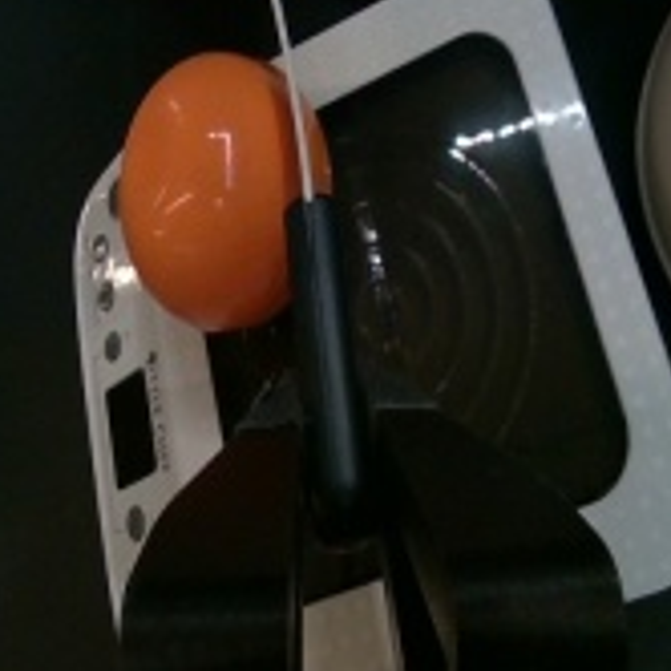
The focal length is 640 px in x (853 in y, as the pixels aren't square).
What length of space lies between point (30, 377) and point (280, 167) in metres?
0.160

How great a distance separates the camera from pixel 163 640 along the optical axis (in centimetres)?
7.1

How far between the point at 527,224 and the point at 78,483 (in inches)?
7.16

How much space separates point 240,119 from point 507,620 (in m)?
0.117

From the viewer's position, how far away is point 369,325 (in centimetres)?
19.4

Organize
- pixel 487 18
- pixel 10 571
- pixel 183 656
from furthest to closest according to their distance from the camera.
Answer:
pixel 10 571, pixel 487 18, pixel 183 656

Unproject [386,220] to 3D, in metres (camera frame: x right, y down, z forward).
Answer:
(0.016, -0.027, 0.200)

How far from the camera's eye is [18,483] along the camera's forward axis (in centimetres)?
25.5

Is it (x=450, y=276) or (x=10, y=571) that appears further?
(x=10, y=571)

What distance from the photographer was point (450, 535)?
8.1cm

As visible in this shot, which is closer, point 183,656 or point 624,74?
point 183,656

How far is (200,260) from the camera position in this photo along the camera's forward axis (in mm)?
162

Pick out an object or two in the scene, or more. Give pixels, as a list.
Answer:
- knife [309,297]

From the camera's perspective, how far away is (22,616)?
0.799ft

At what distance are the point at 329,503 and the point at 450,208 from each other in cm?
10.6

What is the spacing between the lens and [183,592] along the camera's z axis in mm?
73

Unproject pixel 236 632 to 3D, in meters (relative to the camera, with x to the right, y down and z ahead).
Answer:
(-0.011, 0.025, 0.071)

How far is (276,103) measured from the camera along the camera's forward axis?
0.165 meters
